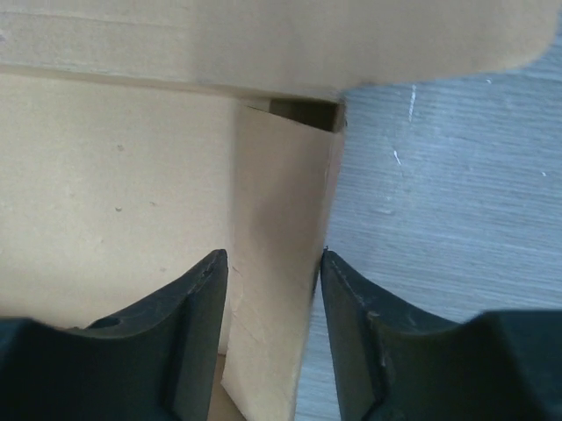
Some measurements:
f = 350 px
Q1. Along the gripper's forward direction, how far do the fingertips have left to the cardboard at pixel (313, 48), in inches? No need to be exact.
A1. 3

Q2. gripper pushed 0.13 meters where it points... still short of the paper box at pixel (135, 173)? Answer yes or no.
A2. no

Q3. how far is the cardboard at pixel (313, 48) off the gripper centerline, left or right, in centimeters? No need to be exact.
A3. right 2

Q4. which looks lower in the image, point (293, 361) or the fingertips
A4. point (293, 361)

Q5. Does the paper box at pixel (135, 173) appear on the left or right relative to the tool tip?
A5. left

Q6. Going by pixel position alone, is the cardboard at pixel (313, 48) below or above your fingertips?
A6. above

